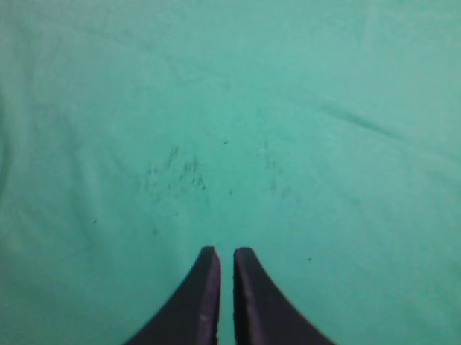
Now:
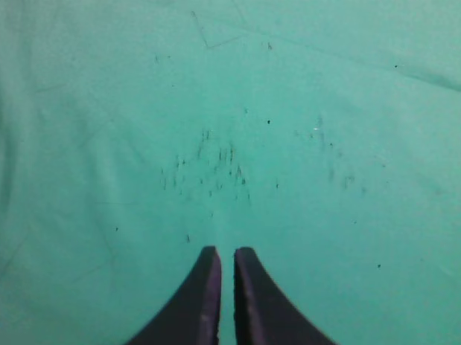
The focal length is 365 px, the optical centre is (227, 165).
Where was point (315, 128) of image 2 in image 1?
[261, 149]
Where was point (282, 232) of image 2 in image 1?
[233, 229]
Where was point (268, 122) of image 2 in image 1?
[225, 143]
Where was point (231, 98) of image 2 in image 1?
[197, 122]
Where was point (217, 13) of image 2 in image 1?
[190, 57]
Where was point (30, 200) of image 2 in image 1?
[19, 196]
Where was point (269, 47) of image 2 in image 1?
[229, 86]
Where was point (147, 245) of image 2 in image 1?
[120, 237]
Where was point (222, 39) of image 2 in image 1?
[192, 77]
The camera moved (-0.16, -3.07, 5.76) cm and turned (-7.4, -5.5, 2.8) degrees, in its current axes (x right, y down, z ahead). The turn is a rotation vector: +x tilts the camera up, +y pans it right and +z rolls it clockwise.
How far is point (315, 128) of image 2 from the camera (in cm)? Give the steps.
Match in image 1: (261, 149)
Lens distortion: small
Corrected for the turn = (261, 149) rotated by (7.4, 5.5, -2.8) degrees = (296, 98)
Disparity in y = 98 - 128 = -30 px
Pixels from centre = 98 - 165 = -67 px
Depth = (focal length * move down - pixels from centre * move ahead) / disparity = (365 * (-3.07) - (-67) * 5.76) / (-30) = (-1120.55 - (-385.92)) / (-30) = -734.63 / (-30) = 24.5 cm
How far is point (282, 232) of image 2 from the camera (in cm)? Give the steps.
Match in image 1: (233, 229)
Lens distortion: small
Corrected for the turn = (233, 229) rotated by (7.4, 5.5, -2.8) degrees = (270, 180)
Disparity in y = 180 - 232 = -52 px
Pixels from centre = 180 - 165 = 15 px
Depth = (focal length * move down - pixels from centre * move ahead) / disparity = (365 * (-3.07) - 15 * 5.76) / (-52) = (-1120.55 - 86.4) / (-52) = -1206.95 / (-52) = 23.2 cm
